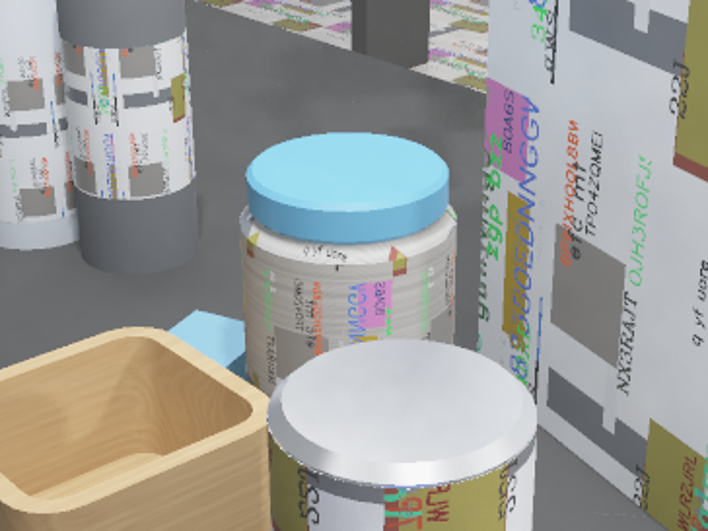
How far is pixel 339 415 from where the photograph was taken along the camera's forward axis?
0.390 m

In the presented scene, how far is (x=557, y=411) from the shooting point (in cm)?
57.7

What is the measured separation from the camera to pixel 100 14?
0.666 metres

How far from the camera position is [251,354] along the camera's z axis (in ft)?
1.732

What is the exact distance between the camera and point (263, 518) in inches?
19.84

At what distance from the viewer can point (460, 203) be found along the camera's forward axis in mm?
800

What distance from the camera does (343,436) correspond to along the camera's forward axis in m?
0.380

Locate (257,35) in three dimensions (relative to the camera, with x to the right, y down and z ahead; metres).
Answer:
(-0.072, -0.170, 1.089)

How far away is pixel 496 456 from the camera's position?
1.234ft
